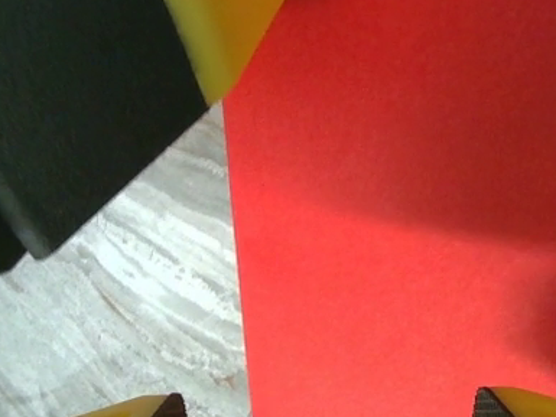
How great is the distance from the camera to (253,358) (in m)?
0.161

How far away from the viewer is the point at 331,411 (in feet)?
0.474

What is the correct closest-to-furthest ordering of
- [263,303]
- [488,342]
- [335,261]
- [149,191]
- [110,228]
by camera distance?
[488,342] < [335,261] < [263,303] < [149,191] < [110,228]

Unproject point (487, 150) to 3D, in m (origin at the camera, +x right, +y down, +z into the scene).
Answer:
(0.036, -0.010, 0.094)

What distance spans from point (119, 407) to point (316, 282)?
0.193 feet

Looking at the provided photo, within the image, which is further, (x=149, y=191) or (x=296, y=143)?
(x=149, y=191)

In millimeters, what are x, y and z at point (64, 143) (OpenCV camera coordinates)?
(-28, -9, 77)

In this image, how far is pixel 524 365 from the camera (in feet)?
0.334

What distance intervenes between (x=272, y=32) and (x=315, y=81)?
15 millimetres

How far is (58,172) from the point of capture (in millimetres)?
78

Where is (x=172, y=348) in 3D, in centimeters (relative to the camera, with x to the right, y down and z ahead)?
(-3.5, 4.7, 19.2)

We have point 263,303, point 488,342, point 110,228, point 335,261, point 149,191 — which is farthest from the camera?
point 110,228

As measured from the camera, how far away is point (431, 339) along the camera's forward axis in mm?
115

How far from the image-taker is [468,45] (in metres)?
0.091

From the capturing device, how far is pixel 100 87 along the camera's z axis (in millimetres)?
75

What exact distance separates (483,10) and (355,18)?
0.082 feet

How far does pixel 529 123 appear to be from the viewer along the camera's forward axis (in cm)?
8.8

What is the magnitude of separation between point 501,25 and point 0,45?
0.071m

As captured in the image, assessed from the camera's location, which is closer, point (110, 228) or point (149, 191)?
point (149, 191)

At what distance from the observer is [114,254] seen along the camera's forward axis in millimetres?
200

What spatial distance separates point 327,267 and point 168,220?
0.060 metres

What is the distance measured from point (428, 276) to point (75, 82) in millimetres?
73

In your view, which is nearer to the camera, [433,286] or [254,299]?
[433,286]
